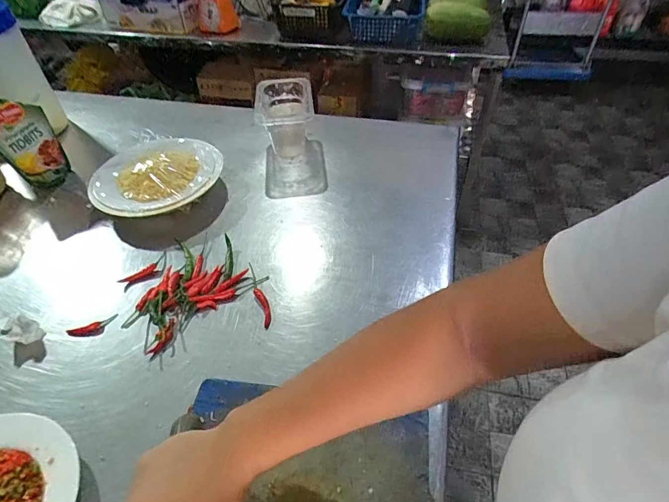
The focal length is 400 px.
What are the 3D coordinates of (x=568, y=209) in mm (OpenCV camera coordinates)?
(1292, -229, 2200)

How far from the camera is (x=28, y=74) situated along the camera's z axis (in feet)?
2.69

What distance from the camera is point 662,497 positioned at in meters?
0.14

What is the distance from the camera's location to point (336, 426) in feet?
1.00

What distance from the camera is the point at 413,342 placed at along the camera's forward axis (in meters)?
0.30

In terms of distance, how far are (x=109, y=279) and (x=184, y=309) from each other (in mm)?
145

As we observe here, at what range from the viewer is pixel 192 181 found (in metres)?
0.69

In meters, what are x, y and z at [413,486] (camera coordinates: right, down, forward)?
(0.072, 0.213, 0.359)

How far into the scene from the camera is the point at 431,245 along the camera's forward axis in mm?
618

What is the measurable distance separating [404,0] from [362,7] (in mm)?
168

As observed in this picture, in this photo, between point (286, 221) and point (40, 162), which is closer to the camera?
point (286, 221)

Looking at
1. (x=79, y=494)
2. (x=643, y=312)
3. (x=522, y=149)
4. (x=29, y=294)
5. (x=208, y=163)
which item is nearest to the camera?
(x=643, y=312)

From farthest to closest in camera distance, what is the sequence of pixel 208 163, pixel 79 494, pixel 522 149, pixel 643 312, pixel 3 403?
pixel 522 149 → pixel 208 163 → pixel 3 403 → pixel 79 494 → pixel 643 312

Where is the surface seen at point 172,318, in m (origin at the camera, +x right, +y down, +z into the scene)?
(-0.213, 0.088, 0.523)

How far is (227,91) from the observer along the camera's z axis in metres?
1.76

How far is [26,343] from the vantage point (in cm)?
51.0

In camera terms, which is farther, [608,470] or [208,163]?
[208,163]

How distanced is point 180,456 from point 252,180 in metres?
0.53

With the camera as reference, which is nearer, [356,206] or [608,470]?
[608,470]

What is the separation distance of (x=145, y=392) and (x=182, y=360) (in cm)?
5.1

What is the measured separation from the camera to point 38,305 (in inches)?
21.93

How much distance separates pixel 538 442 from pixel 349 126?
0.78 m

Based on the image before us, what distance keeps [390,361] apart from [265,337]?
0.774 feet
